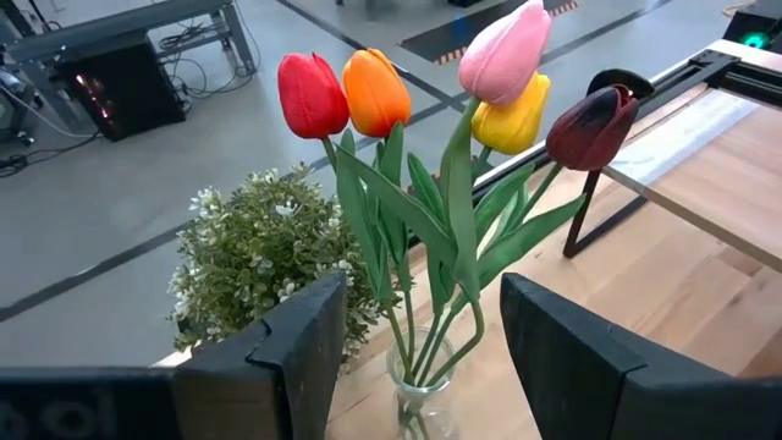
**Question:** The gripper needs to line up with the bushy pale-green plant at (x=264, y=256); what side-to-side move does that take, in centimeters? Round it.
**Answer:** Left by 10 centimeters

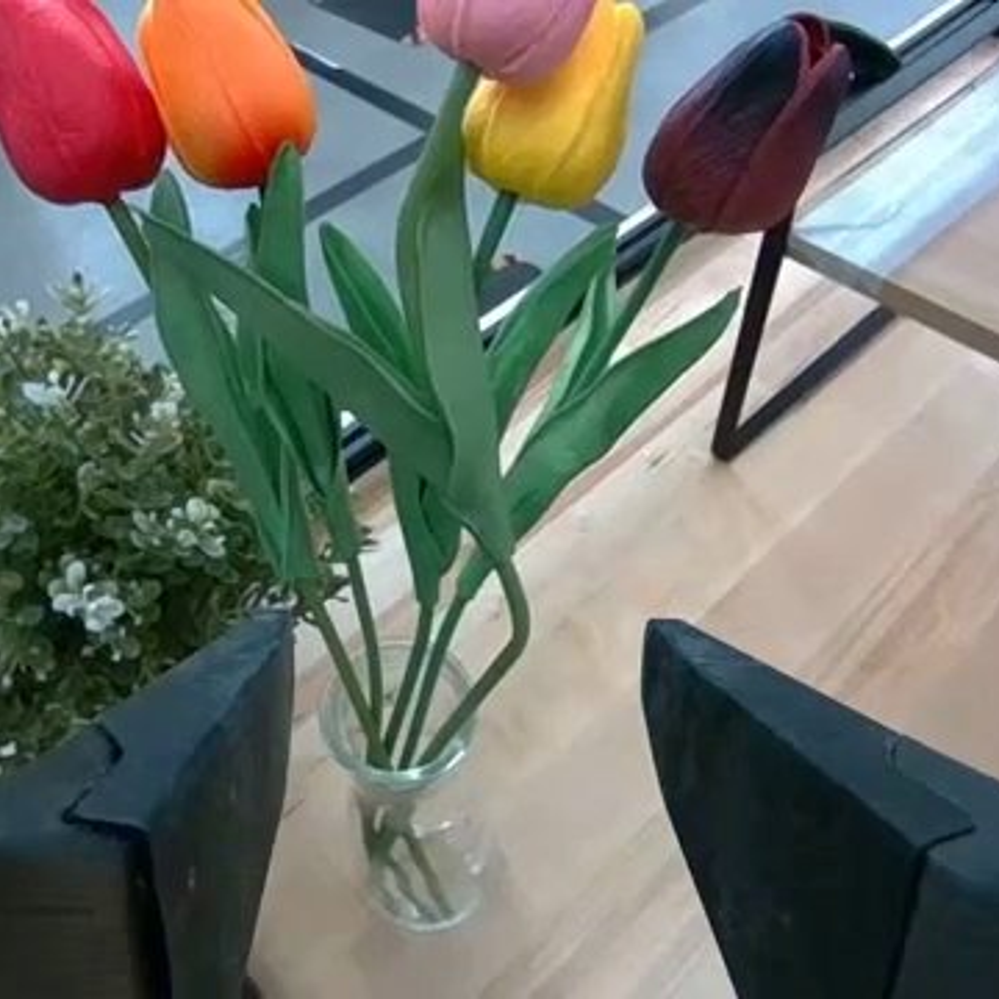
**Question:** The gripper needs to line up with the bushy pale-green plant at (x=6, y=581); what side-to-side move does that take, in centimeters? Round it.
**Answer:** Left by 12 centimeters

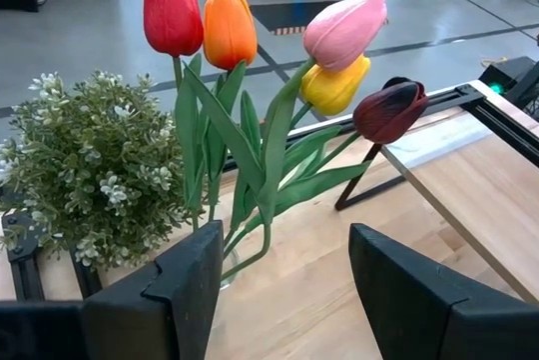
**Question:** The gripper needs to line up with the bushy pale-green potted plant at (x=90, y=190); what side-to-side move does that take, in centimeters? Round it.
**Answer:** Left by 14 centimeters

